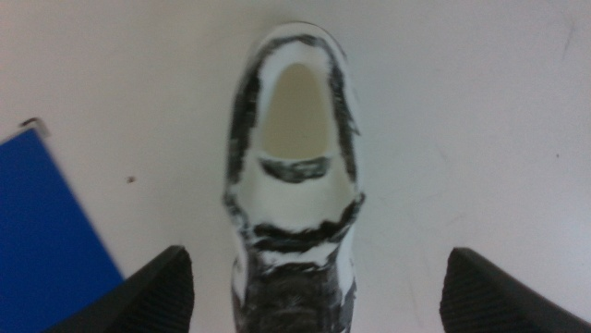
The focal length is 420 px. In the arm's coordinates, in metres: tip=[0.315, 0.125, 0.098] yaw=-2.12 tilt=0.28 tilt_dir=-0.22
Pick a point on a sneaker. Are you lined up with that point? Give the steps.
Sneaker: at (295, 185)
Where the gripper would land: (321, 248)
Offset right in the picture ≈ -0.008 m
Offset up in the picture ≈ 0.023 m
Picture right, in the arm's axes = (cos(yaw), sin(yaw)) = (cos(-2.12), sin(-2.12)) = (-0.522, -0.853)
Picture up, in the arm's axes = (-sin(yaw), cos(yaw)) = (0.853, -0.522)
Move = offset right × picture right + offset up × picture up = -0.008 × (-0.522, -0.853) + 0.023 × (0.853, -0.522) = (0.024, -0.005) m
New position = tip + move = (0.315, 0.125) + (0.024, -0.005) = (0.339, 0.120) m
Distance to move = √(0.024² + (-0.005)²) = 0.025 m
Lined up (within 0.02 m)? 0.025 ≥ 0.02, so no
